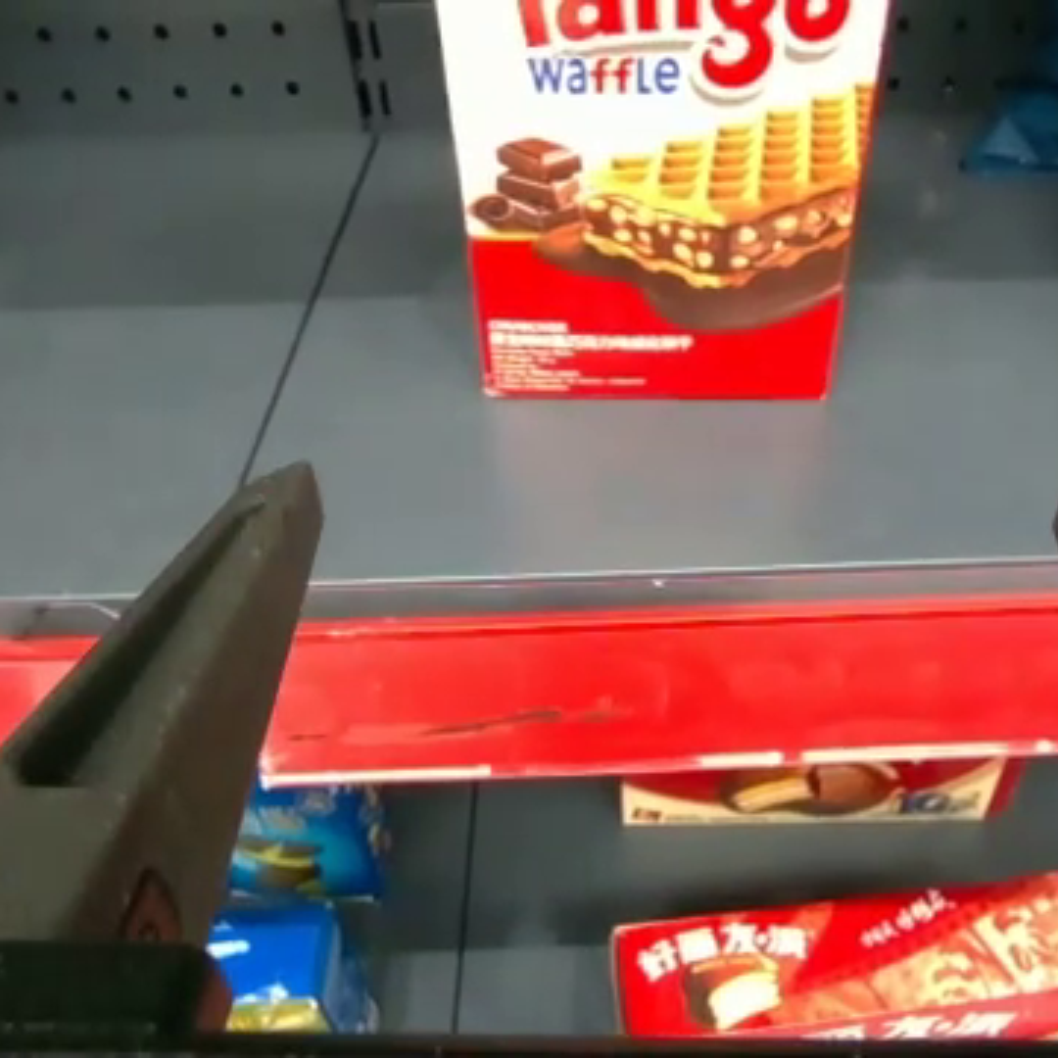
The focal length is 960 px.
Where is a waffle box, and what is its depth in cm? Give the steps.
Location: (662, 192)
Endpoints: (465, 199), (856, 199)
Size in the image = 856 - 465 = 391 px
Physical size ≈ 9.6 cm
Depth = focal length * physical size / size in the image = 960 * 9.6 / 391 = 23.6 cm
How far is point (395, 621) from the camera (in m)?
0.23
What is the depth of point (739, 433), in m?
0.26
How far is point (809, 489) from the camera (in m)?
0.25
